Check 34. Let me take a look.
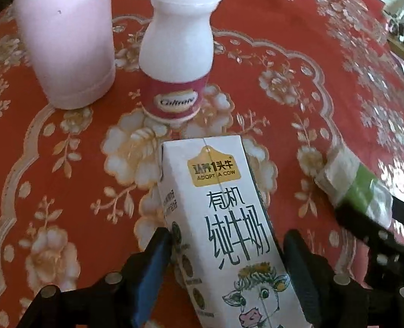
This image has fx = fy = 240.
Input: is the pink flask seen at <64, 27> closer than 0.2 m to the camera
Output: yep
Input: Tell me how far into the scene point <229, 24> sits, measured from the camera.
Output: 0.262 m
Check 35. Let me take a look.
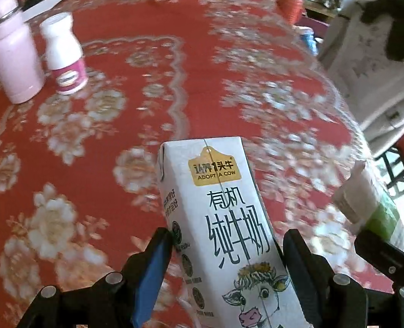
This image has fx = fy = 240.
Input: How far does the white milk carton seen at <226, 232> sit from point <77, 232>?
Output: 0.150 m
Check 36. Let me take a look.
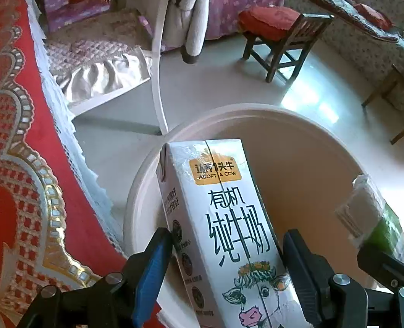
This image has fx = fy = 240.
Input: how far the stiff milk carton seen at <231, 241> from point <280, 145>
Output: 0.207 m
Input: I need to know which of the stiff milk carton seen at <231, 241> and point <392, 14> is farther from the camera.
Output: point <392, 14>
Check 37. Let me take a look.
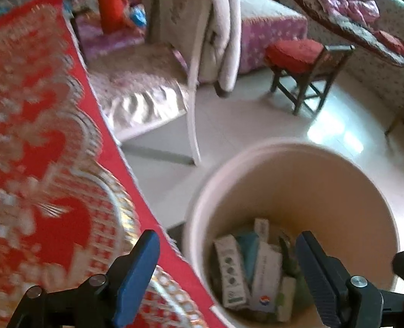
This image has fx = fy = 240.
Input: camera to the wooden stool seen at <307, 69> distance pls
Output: 1.082 m
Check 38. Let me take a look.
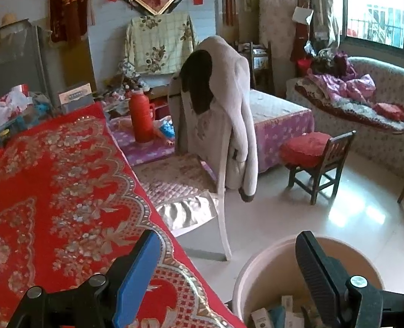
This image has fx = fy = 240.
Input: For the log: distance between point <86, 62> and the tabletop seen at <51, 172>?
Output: 2.263 m
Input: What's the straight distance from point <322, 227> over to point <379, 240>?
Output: 0.392 m
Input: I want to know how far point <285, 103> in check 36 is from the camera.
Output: 1.243 m
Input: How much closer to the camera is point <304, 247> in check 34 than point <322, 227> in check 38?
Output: 1.163 m
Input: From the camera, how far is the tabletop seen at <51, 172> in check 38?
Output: 0.616 m
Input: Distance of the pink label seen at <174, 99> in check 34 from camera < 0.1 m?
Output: nope
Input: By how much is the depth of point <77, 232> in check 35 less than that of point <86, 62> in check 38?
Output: 2.127 m
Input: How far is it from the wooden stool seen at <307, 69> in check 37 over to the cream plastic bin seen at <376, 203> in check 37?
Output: 1.054 m
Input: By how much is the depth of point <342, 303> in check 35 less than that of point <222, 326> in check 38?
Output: 0.188 m
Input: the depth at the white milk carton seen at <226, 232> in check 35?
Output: 0.103 m
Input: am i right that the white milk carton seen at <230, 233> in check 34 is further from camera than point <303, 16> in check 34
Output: nope
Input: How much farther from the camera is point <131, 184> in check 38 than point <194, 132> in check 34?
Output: 0.352 m
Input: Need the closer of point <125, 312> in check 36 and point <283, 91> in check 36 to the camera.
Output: point <125, 312> in check 36
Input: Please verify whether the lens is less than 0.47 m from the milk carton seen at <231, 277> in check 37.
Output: yep
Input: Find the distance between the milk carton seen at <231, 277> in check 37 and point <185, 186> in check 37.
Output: 0.743 m
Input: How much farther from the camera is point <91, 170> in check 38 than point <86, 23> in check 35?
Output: 0.190 m
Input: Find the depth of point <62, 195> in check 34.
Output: 0.138 m
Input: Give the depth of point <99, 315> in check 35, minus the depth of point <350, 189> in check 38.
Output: -1.461 m
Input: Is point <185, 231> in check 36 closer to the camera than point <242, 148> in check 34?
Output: yep
